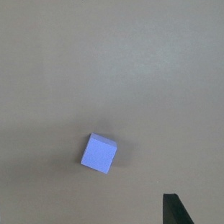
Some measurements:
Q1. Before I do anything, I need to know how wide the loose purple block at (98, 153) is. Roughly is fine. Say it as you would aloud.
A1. Six centimetres

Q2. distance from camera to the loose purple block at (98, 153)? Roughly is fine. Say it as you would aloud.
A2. Fifty-nine centimetres

